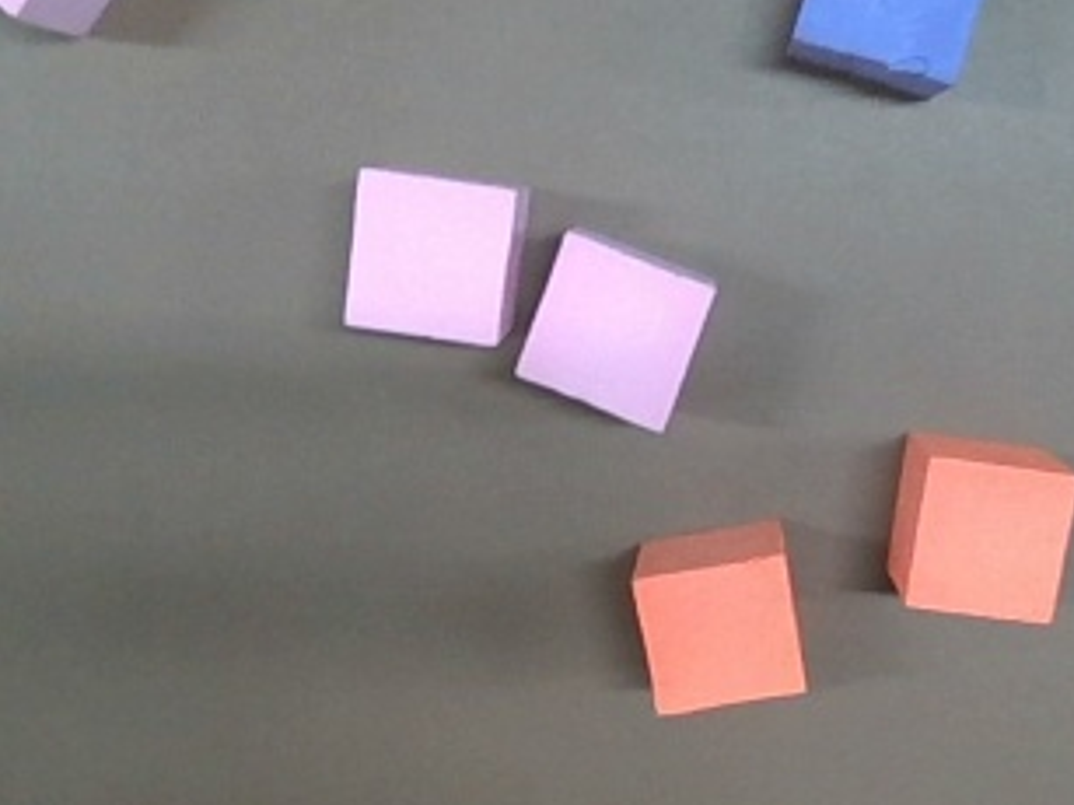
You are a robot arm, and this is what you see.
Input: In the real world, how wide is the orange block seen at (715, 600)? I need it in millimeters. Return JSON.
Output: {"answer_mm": 60}
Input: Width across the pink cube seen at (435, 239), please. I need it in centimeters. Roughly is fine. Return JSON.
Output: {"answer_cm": 6}
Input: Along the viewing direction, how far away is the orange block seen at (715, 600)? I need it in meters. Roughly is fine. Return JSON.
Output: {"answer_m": 0.54}
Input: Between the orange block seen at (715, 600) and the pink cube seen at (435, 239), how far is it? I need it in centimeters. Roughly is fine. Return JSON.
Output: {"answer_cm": 18}
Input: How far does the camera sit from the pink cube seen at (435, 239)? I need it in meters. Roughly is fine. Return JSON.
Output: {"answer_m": 0.51}
